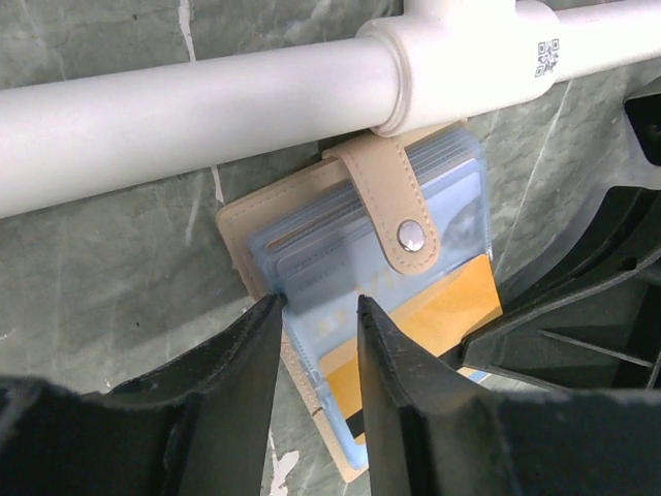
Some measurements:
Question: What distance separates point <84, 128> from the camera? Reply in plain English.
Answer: From the lens, point <84, 128> is about 93 millimeters away.

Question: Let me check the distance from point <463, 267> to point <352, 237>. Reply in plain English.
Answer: distance from point <463, 267> to point <352, 237> is roughly 60 millimeters

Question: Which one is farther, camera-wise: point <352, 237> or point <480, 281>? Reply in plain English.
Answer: Looking at point <352, 237> and point <480, 281>, the one further back is point <480, 281>.

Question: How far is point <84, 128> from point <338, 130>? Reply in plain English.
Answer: Point <84, 128> and point <338, 130> are 64 millimeters apart.

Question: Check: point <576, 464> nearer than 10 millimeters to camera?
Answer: Nope.

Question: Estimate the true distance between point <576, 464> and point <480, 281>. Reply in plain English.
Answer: Taking depth into account, point <576, 464> and point <480, 281> are 171 millimeters apart.

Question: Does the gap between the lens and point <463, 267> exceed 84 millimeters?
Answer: Yep.

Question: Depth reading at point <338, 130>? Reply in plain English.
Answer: The camera is separated from point <338, 130> by 126 millimeters.

